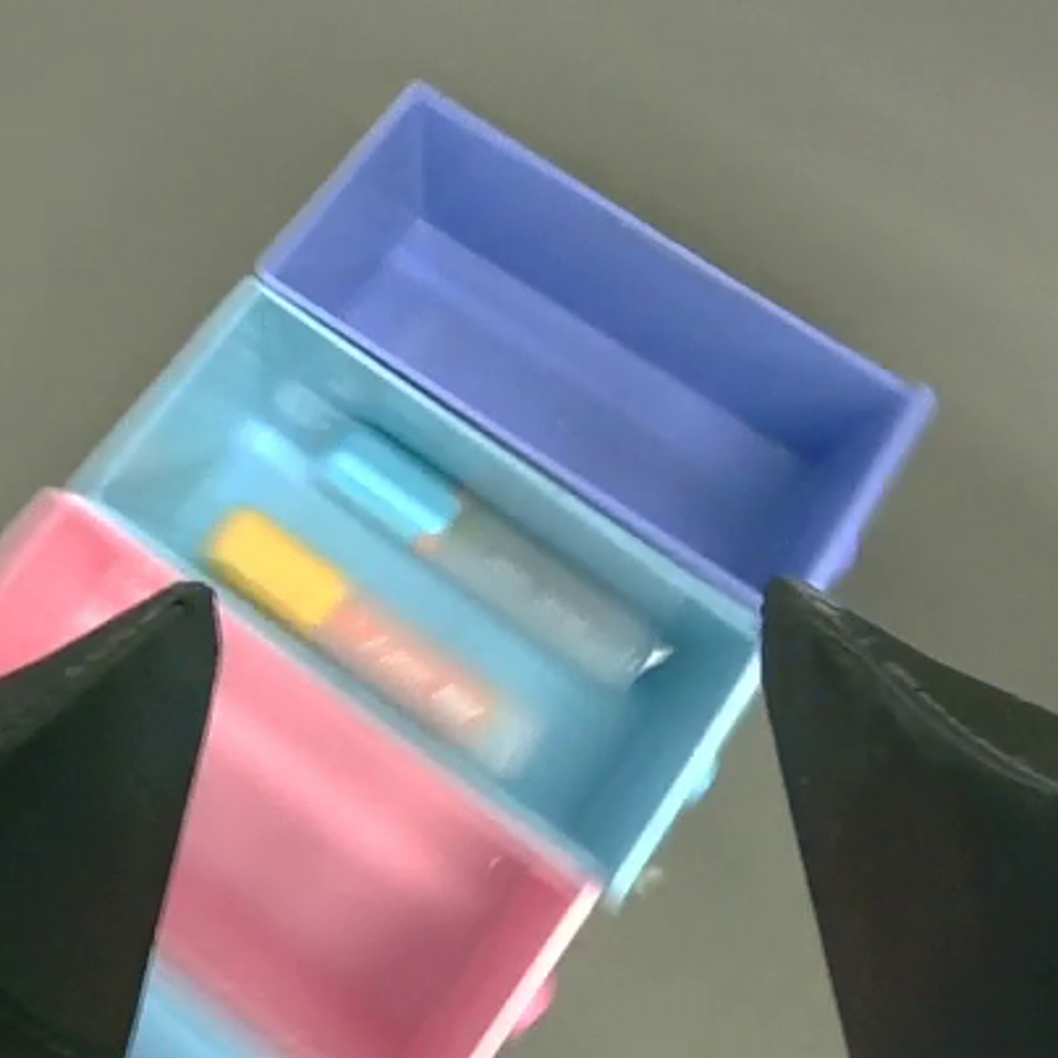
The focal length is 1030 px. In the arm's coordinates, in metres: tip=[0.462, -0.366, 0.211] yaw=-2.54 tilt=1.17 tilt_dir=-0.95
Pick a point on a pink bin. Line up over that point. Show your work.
Pink bin: at (354, 907)
Spot straight below the gripper: (516, 700)
Error right in the image ≈ -0.049 m
Error up in the image ≈ -0.060 m
Image right, in the arm's axes = (cos(yaw), sin(yaw)) = (cos(-2.54), sin(-2.54)) = (-0.824, -0.566)
Image up, in the arm's axes = (-sin(yaw), cos(yaw)) = (0.566, -0.824)
Move = error right * image right + error up * image up = -0.049 * (-0.824, -0.566) + (-0.060) * (0.566, -0.824) = (0.006, 0.077) m
New position = tip + move = (0.462, -0.366) + (0.006, 0.077) = (0.468, -0.289) m
Length of the move = sqrt(0.006^2 + 0.077^2) = 0.077 m
Lined up before the move (within 0.02 m)? 0.077 >= 0.02, so no
